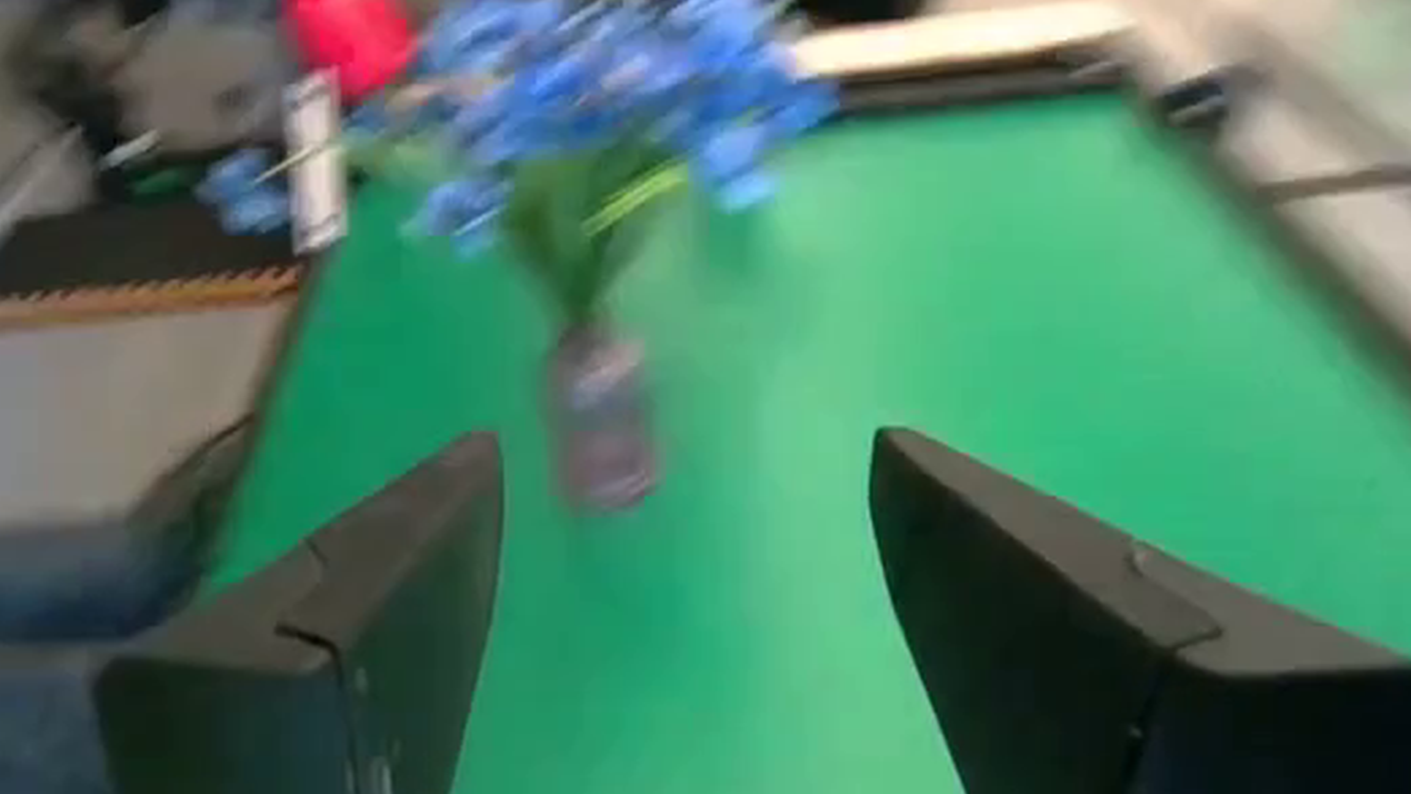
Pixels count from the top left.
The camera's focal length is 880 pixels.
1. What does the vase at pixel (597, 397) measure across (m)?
Around 0.055 meters.
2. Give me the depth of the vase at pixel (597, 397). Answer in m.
Around 0.469 meters.
